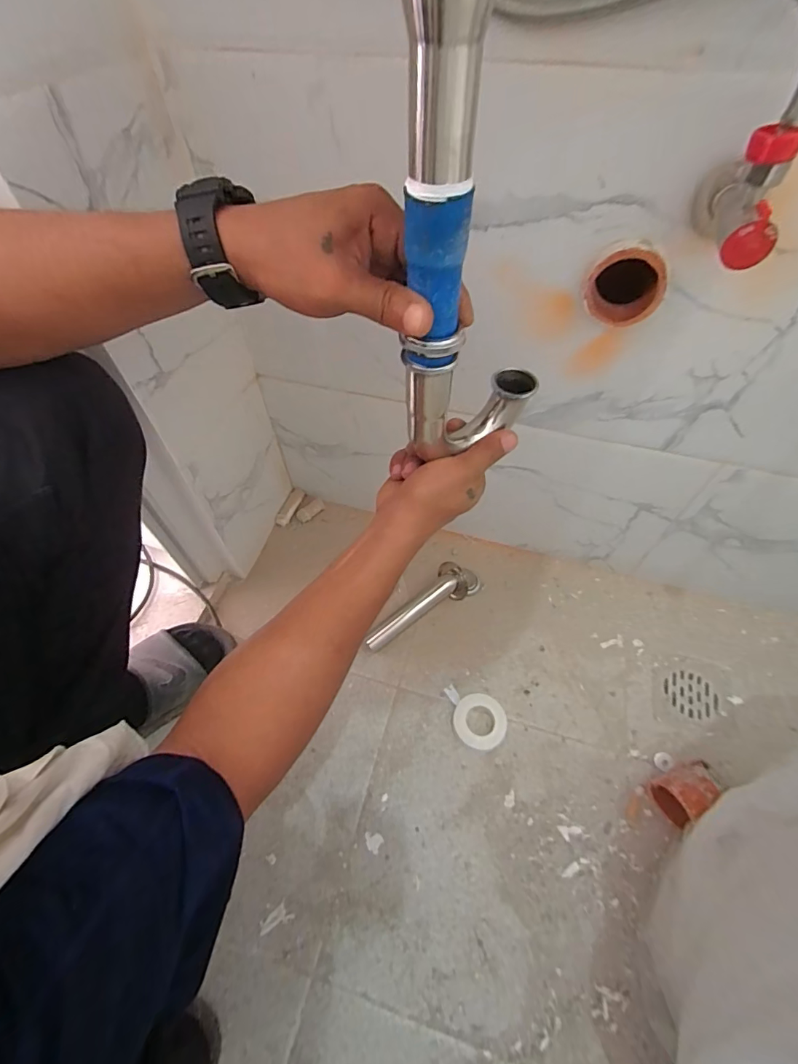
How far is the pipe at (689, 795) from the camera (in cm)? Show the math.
Endpoints: (659, 809), (710, 771)
True size ~ 7.3 cm
Size in the image = sqrt((710 - 659)**2 + (809 - 771)**2) = 64 px
Focal length ~ 450 px
Depth = focal length * true size / size in the image = 450 * 7.3 / 64 = 51.3 cm
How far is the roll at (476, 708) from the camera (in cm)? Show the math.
Endpoints: (478, 692), (478, 752)
True size ~ 7.7 cm
Size in the image = 752 - 692 = 60 px
Depth = focal length * true size / size in the image = 450 * 7.7 / 60 = 57.8 cm
